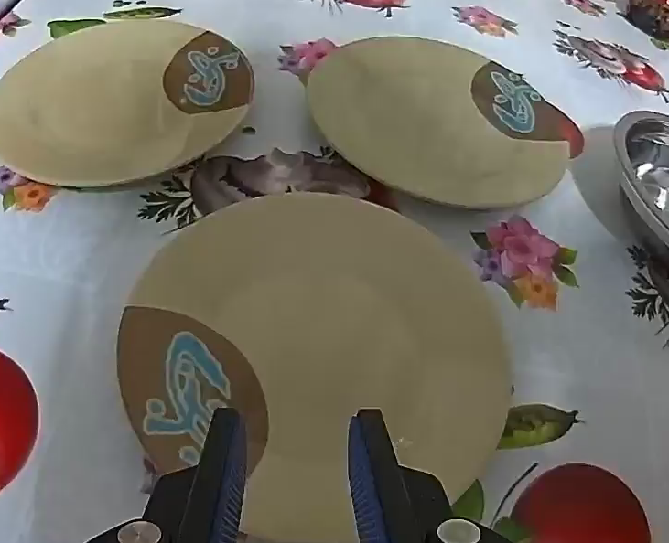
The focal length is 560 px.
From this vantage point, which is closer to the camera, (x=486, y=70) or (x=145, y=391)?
(x=145, y=391)

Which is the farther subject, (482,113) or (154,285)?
(482,113)

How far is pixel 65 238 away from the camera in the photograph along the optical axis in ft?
0.766

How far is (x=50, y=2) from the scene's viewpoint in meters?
0.357

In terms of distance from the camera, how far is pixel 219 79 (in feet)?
0.957

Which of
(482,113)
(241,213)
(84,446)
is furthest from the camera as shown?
(482,113)

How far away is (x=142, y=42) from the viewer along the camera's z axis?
0.309 metres

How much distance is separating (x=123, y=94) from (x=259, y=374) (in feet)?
0.596

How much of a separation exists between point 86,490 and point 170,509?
112mm

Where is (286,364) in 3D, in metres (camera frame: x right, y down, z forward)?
(-0.018, 0.035, 0.211)

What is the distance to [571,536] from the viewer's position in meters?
0.187

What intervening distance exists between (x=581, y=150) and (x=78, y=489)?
332mm

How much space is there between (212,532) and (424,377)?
0.478 ft

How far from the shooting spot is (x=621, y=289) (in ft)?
0.869

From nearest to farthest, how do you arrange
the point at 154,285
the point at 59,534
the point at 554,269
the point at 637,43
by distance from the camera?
1. the point at 59,534
2. the point at 154,285
3. the point at 554,269
4. the point at 637,43

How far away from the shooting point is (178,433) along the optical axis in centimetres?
18.1

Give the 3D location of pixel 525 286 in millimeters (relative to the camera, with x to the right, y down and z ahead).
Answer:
(91, 7, 256)

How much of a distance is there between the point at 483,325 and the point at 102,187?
18.6cm

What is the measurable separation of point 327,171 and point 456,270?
0.283ft

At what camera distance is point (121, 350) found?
19.2cm

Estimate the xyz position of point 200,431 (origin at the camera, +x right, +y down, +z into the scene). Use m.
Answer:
(-0.045, 0.055, 0.184)

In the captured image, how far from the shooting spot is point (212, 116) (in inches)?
10.70

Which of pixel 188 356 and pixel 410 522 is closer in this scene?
pixel 410 522
